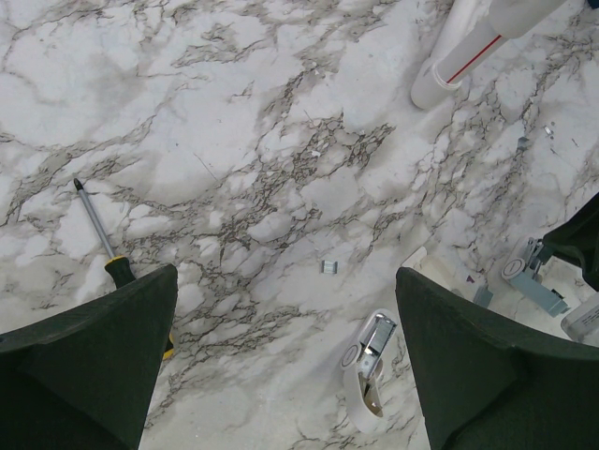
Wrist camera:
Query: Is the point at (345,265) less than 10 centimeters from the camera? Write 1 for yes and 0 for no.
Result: 0
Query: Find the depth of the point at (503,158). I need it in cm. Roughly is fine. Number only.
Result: 40
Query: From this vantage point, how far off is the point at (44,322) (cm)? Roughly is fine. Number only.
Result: 9
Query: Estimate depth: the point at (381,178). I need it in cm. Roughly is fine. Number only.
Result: 36
